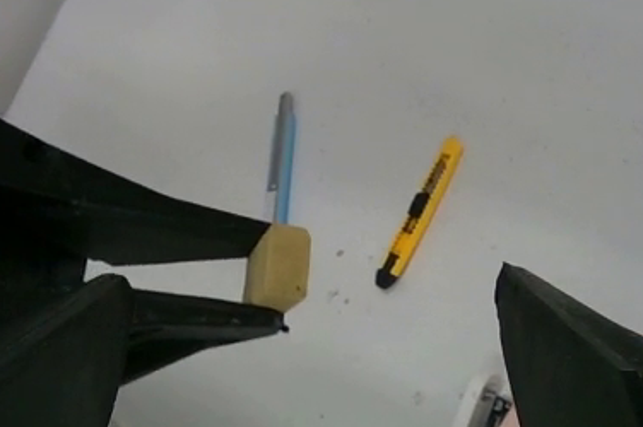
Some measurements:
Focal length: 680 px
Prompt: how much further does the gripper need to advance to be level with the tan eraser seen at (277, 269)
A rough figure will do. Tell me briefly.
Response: Approximately 29 mm.

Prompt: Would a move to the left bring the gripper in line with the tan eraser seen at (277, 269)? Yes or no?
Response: yes

